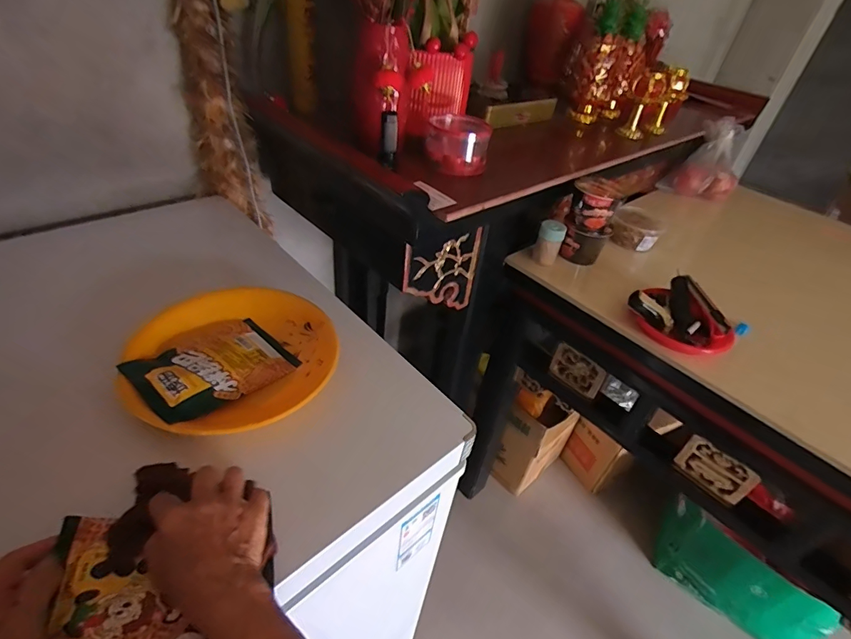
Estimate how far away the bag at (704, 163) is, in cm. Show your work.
Opposite edges: (734, 118), (676, 193)
True span ~ 25.8 cm
Span in the image = sqrt((734 - 676)**2 + (193 - 118)**2) = 95 px
Focal length ~ 440 px
Depth = focal length * true span / span in the image = 440 * 25.8 / 95 = 119.5 cm
